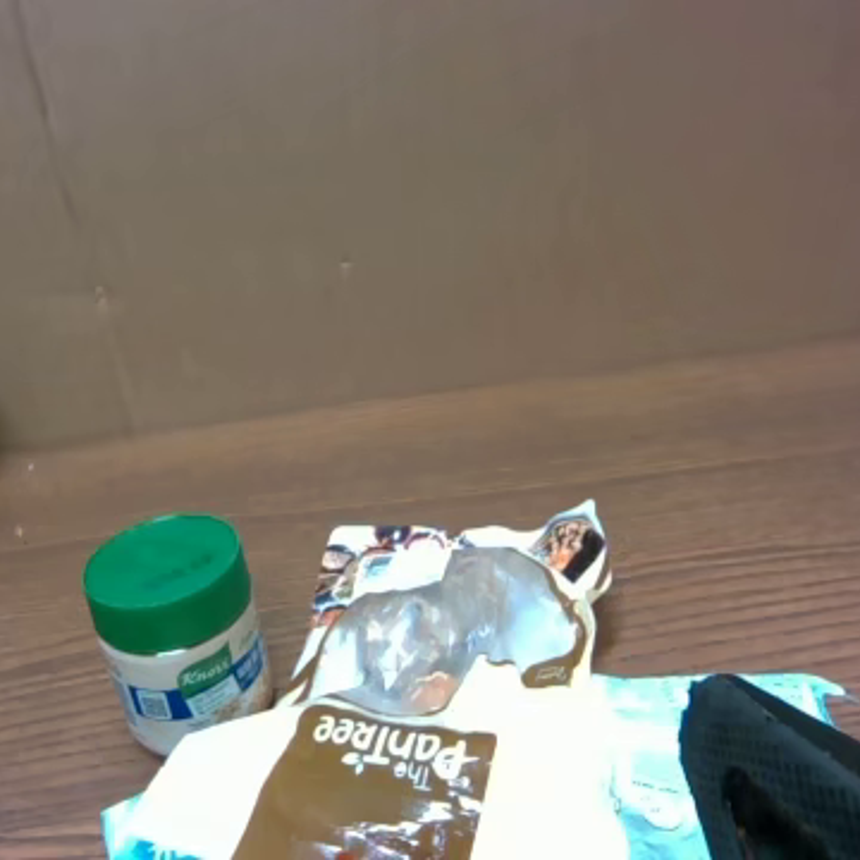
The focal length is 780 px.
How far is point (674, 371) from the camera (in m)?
0.602
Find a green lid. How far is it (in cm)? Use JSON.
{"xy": [168, 576], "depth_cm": 30.3}
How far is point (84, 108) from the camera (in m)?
0.550
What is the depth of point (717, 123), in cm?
55.3
